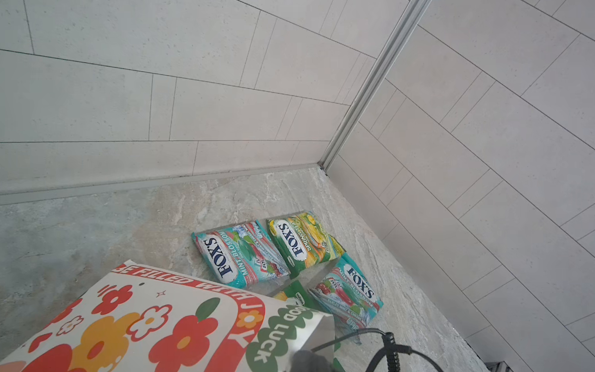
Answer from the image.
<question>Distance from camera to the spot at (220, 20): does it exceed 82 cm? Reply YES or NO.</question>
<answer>NO</answer>
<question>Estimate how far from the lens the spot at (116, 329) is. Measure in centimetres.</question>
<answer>around 16.8 cm</answer>
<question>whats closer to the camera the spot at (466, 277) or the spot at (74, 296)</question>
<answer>the spot at (74, 296)</answer>
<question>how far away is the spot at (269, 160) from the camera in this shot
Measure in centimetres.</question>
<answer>around 78.0 cm</answer>
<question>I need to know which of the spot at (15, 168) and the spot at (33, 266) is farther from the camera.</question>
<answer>the spot at (15, 168)</answer>
